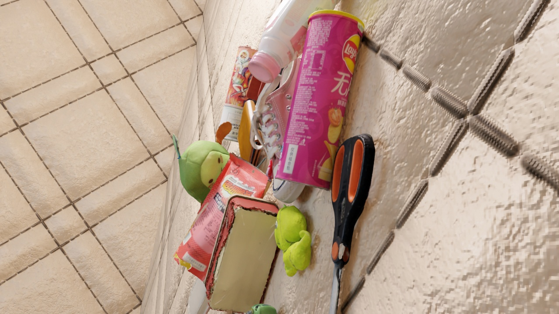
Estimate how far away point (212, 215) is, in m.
0.65
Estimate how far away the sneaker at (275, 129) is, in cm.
59.5
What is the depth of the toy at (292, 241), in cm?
53.2
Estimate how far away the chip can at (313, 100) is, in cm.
50.0
